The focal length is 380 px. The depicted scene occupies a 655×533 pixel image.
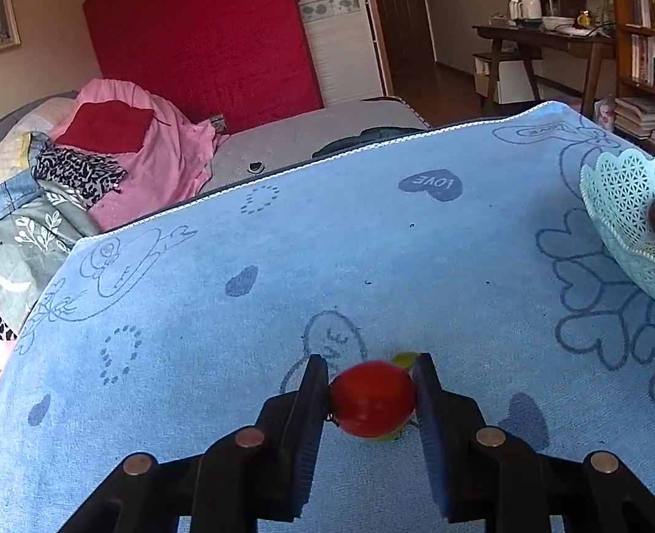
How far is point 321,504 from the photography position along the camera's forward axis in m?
0.166

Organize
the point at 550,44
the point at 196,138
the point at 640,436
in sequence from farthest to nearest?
the point at 196,138
the point at 550,44
the point at 640,436

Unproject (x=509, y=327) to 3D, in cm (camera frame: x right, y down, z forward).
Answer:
(11.5, 3.9, 22.0)

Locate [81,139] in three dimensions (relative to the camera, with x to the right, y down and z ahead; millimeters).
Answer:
(-1098, -548, 1346)

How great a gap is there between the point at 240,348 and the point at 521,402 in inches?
7.54

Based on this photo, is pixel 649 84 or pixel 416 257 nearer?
pixel 416 257

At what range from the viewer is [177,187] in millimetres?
1461

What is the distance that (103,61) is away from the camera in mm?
2525

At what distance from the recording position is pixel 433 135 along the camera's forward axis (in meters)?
0.496

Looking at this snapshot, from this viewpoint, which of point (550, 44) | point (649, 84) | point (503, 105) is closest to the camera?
point (649, 84)

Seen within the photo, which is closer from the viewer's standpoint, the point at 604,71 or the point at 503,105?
the point at 604,71

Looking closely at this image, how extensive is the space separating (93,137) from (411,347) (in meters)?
1.712

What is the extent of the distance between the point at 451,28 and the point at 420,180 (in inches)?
177.75

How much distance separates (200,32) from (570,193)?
304.2 cm

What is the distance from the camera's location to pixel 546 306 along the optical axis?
0.222 metres

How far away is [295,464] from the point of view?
0.243ft

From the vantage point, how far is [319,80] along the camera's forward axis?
2.965 m

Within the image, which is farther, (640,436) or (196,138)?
(196,138)

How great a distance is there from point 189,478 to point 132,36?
3466 mm

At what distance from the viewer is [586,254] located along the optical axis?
0.800 ft

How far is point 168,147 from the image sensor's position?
1.589m

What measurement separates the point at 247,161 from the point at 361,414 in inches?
66.97

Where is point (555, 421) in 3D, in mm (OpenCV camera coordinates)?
(118, 83, 162)
